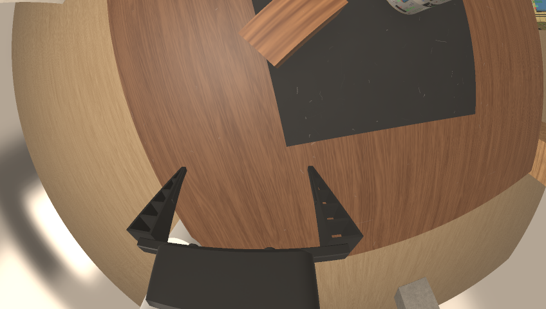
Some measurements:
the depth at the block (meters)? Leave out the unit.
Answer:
0.155
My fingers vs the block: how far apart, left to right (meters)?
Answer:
right: 0.037
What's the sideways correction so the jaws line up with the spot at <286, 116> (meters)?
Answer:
right: 0.040
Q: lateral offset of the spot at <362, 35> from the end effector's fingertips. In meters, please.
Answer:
right: 0.134
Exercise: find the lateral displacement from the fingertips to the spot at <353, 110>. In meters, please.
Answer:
right: 0.126
